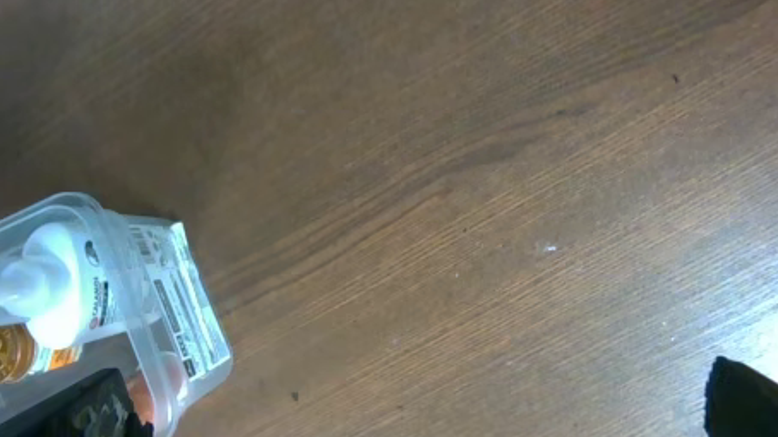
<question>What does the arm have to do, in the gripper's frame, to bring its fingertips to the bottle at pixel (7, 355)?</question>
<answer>left: 22.3 cm, down: 14.2 cm and forward: 17.5 cm</answer>
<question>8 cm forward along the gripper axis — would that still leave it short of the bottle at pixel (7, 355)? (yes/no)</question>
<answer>yes</answer>
